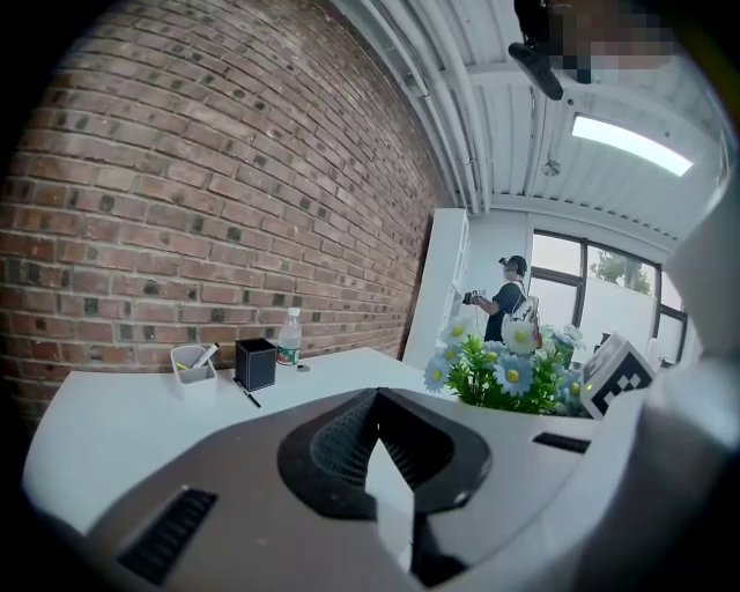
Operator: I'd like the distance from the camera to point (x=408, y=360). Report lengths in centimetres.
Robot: 139.2 centimetres
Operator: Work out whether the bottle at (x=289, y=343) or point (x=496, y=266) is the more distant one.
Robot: Point (x=496, y=266)
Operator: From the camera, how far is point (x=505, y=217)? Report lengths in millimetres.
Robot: 2000 millimetres
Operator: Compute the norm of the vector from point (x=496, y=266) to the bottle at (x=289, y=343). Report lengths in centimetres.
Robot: 252.9 centimetres
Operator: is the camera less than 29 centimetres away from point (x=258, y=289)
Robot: No
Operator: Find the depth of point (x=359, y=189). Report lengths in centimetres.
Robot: 73.6 centimetres
